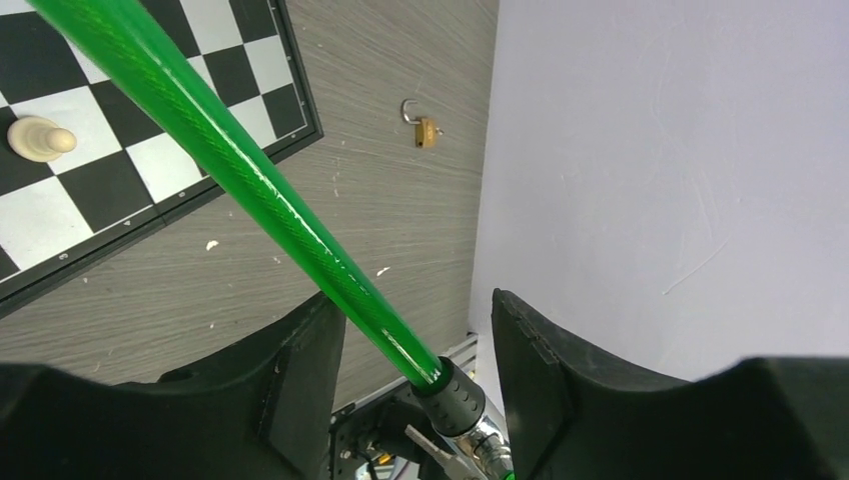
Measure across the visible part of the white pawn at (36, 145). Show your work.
True span ≈ 2.1 cm
Opposite edges: (29, 159), (51, 121)
Span in the image = √((51 - 29)² + (159 - 121)²) = 44 px
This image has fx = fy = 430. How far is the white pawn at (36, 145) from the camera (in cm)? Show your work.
Distance from the camera = focal length · true span / span in the image = 430 · 2.1 / 44 = 20.5 cm
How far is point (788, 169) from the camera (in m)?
0.58
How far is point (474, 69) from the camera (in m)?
0.68
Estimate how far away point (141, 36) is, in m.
0.08
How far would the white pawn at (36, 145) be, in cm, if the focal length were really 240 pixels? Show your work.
Distance from the camera = focal length · true span / span in the image = 240 · 2.1 / 44 = 11.5 cm
